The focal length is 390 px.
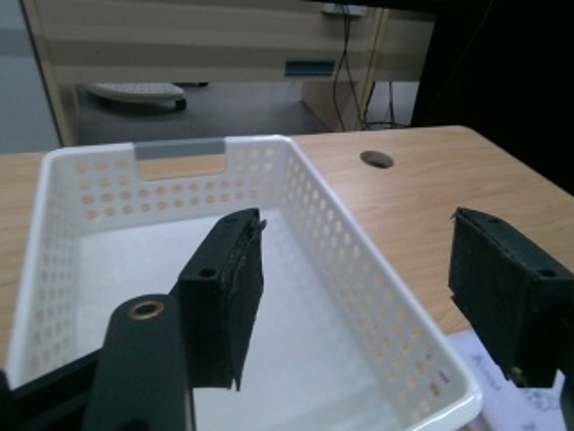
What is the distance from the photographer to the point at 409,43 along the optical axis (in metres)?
1.576

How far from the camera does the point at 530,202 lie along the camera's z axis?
0.503m

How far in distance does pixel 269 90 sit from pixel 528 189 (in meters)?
1.895

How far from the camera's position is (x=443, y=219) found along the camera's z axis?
449mm

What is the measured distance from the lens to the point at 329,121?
1939mm

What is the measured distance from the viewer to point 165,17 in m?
1.266

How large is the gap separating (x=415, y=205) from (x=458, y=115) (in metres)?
1.059

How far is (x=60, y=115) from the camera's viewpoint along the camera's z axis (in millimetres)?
1311

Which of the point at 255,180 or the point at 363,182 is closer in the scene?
the point at 255,180

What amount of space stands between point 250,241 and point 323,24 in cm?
154.9

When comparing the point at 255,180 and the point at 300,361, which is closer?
the point at 300,361

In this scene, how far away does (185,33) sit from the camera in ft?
4.312

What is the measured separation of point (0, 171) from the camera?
432 millimetres

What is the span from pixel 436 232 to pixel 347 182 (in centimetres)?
12.8

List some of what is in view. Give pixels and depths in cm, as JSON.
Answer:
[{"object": "basket", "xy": [343, 236], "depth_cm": 30.4}]

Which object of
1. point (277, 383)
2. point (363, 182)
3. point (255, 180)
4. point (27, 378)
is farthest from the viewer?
point (363, 182)

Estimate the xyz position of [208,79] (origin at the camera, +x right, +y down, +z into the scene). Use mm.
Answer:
(-281, -494, 1443)

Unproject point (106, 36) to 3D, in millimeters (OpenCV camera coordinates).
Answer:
(-554, -552, 1241)
